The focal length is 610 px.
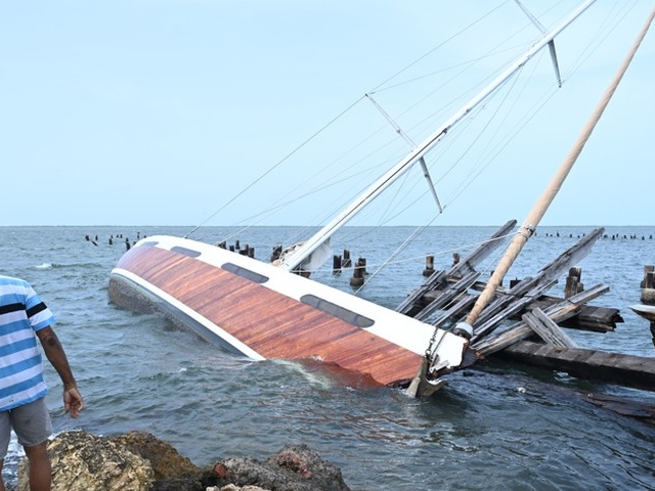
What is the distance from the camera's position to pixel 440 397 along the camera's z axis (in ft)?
29.3

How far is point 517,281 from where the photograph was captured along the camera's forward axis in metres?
15.2

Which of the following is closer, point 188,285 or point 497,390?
point 497,390

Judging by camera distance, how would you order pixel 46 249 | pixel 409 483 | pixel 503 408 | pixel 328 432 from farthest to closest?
pixel 46 249, pixel 503 408, pixel 328 432, pixel 409 483

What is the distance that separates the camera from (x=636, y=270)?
122 ft

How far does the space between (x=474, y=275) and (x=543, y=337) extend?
3.61 metres

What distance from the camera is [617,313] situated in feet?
37.5

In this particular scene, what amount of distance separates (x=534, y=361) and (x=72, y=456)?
26.4 ft

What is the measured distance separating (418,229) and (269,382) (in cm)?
488

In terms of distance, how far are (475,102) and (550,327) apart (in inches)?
208

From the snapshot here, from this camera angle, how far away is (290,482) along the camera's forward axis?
4.67m

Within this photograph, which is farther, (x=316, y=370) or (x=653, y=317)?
(x=316, y=370)

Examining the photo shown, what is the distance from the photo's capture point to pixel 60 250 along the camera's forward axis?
61.3 meters

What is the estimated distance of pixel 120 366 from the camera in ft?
36.3

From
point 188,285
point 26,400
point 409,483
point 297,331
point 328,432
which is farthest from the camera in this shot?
point 188,285

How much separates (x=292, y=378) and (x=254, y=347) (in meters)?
1.89

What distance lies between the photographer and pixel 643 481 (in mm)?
6343

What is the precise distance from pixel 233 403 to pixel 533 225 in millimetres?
5056

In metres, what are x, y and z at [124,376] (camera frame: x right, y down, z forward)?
(-3.43, 2.22, 10.27)

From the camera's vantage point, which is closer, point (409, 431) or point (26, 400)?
point (26, 400)

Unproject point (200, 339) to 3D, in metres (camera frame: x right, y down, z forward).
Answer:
(-2.68, 1.97, 12.85)

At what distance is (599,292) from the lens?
11.5m

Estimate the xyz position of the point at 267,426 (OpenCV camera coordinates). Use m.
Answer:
(-0.74, 2.24, 7.59)
